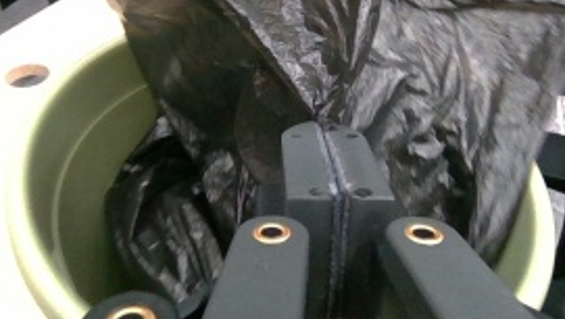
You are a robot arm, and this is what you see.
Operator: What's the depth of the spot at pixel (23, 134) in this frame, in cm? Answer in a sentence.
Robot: From the lens, the spot at pixel (23, 134) is about 18.3 cm away.
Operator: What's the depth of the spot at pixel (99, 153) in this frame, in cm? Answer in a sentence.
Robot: From the lens, the spot at pixel (99, 153) is about 23.3 cm away.
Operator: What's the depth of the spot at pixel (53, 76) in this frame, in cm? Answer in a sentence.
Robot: From the lens, the spot at pixel (53, 76) is about 50.8 cm away.
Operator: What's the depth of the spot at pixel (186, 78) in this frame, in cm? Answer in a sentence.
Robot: From the lens, the spot at pixel (186, 78) is about 18.0 cm away.
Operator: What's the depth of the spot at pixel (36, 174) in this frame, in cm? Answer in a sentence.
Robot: From the lens, the spot at pixel (36, 174) is about 18.0 cm away.
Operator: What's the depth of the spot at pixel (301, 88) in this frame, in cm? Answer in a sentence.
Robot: From the lens, the spot at pixel (301, 88) is about 15.6 cm away.
